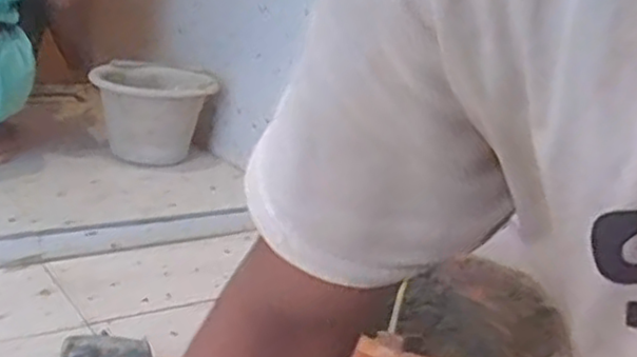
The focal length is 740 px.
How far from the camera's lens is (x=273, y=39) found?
1.359 m

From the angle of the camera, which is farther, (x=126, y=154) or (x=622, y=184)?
(x=126, y=154)

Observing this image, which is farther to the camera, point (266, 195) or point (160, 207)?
point (160, 207)

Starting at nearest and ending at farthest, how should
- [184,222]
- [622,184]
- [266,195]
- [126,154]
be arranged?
[622,184], [266,195], [184,222], [126,154]

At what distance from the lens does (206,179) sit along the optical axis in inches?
52.70

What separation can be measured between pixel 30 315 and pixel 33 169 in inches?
17.74

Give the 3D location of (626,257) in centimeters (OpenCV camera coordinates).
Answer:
(9.7, 2.7, 25.5)

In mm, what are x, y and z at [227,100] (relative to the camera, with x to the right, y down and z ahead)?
(-184, -152, 1467)

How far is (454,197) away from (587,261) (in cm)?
5.8

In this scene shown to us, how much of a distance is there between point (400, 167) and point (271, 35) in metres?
1.095

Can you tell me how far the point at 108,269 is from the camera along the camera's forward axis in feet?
3.595

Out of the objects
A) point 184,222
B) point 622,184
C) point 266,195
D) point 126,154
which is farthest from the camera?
point 126,154

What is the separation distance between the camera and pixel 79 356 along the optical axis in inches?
30.31

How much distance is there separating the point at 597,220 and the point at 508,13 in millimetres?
72

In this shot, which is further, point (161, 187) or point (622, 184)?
point (161, 187)

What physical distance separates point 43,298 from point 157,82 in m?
0.576

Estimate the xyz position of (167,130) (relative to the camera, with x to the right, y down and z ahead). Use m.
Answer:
(-0.294, -0.094, 1.414)

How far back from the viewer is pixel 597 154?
9.61 inches

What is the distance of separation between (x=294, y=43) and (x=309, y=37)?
0.112 feet

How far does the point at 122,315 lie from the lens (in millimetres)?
987

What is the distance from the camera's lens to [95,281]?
3.461ft

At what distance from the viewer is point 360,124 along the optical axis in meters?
0.307

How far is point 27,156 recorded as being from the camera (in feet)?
4.498
